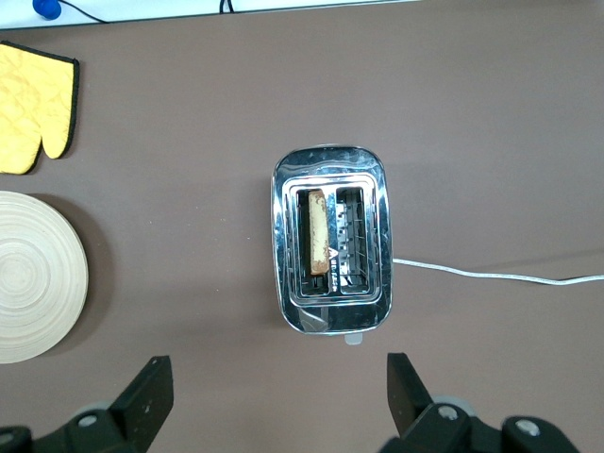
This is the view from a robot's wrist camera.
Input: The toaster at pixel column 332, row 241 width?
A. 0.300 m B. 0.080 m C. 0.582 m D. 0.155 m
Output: D.
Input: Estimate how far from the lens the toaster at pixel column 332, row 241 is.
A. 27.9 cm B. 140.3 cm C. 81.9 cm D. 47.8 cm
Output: D.
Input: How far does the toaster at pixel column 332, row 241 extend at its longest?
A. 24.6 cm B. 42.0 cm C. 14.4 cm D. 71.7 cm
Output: A.
